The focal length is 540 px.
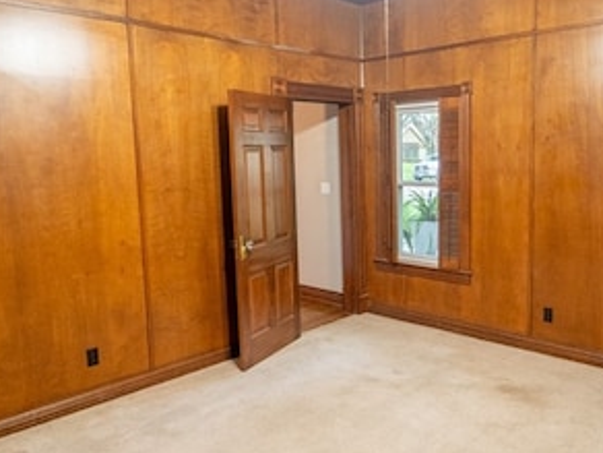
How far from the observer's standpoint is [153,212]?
12.3 ft

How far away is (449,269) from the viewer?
178 inches

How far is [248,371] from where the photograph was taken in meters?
3.96

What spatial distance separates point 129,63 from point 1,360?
6.15 ft

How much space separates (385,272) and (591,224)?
1.98m

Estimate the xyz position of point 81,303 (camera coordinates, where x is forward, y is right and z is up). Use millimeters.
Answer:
(3499, -1289, -453)

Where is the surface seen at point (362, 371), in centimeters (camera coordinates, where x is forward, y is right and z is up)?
(383, 45, -101)

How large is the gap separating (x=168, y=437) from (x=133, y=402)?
566 mm

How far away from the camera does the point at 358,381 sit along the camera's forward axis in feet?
12.0

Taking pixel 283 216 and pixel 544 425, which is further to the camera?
pixel 283 216

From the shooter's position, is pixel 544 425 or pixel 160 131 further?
pixel 160 131

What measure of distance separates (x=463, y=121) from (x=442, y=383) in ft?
6.66

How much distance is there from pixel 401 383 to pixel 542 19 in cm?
273

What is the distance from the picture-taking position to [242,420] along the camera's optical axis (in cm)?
325

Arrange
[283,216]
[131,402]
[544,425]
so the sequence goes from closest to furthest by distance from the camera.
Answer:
[544,425] → [131,402] → [283,216]

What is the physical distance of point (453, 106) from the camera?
4.28 m

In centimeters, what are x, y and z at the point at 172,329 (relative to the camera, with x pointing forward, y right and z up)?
(390, -85, -70)

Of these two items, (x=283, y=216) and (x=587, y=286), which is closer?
(x=587, y=286)

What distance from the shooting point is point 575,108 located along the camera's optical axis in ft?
11.7

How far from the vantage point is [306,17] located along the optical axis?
177 inches

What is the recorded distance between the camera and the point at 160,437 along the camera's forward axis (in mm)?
3143

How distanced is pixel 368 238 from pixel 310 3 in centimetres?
215

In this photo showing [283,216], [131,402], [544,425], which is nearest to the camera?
[544,425]
